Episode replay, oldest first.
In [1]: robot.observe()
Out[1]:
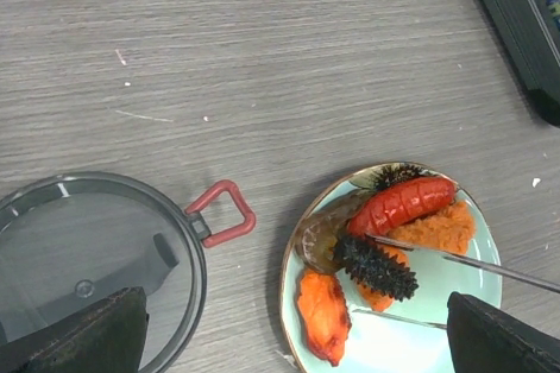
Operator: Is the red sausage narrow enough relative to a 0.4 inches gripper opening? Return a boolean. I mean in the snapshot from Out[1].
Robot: false
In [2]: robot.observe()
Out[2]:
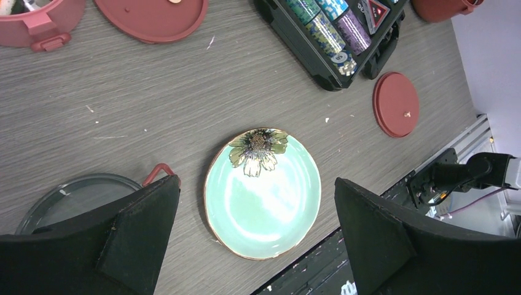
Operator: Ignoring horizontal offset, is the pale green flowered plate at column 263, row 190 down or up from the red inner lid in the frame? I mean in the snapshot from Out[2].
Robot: down
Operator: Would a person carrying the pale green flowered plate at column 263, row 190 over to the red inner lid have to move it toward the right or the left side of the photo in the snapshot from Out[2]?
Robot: right
